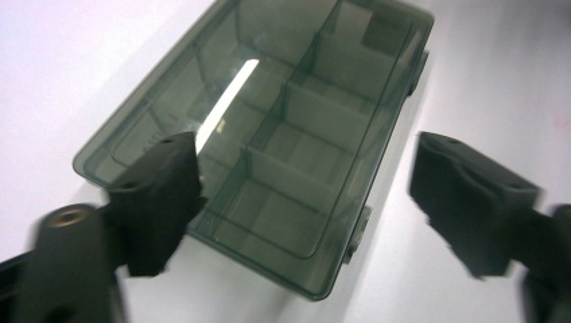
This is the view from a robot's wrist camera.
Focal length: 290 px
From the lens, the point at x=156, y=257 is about 0.073 meters away.
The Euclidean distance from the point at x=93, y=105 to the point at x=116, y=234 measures 0.169 meters.
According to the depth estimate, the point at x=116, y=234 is 0.070 meters from the camera.
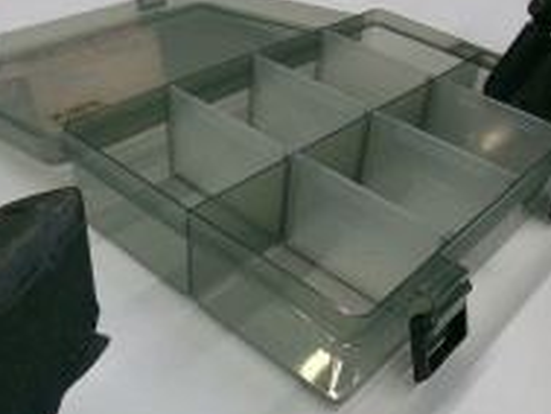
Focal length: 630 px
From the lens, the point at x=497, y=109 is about 0.263 meters away.
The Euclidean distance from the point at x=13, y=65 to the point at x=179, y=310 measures 0.196 meters.
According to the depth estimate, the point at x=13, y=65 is 0.338 meters from the camera.
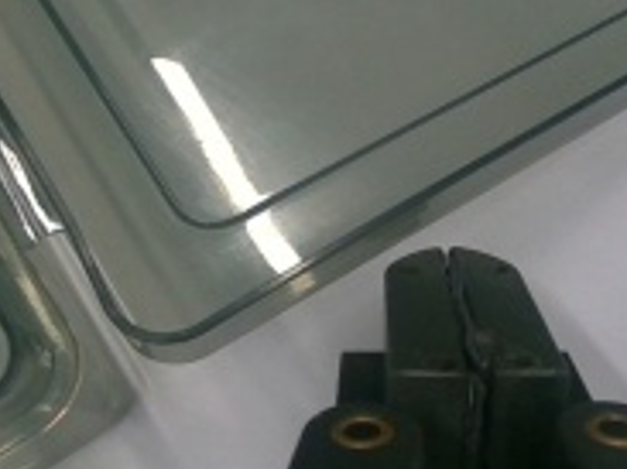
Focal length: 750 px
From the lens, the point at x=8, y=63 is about 0.130 meters away.
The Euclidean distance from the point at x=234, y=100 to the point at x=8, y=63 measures 0.039 meters.
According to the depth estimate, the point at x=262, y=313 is 0.115 meters from the camera.
